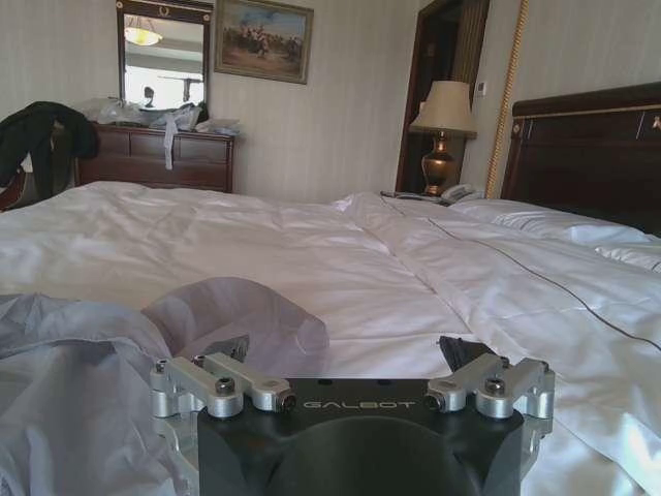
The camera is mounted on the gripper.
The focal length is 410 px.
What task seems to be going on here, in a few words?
Possibly handling fabric on a bed
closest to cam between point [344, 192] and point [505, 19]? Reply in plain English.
It looks like point [505, 19] is nearer.
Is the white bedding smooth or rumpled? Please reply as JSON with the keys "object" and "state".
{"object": "white bedding", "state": "rumpled"}
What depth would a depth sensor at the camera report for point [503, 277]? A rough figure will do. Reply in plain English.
Looks like 0.7 meters.
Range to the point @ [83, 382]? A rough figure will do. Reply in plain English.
That's 0.3 meters.
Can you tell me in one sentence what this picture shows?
A black and silver gripper is held over a bed with rumpled white bedding in a bedroom that has a lamp, a dark wooden headboard, a dresser, a mirror and a framed painting.
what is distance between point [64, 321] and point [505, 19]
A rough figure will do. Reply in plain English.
My estimate is 2.8 meters.
